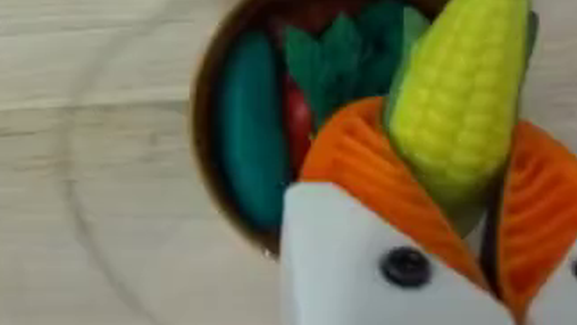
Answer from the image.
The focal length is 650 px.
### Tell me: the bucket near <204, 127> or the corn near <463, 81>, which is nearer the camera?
corn

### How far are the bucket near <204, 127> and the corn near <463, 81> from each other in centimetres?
15.7

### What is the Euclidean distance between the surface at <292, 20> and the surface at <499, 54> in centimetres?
16.9

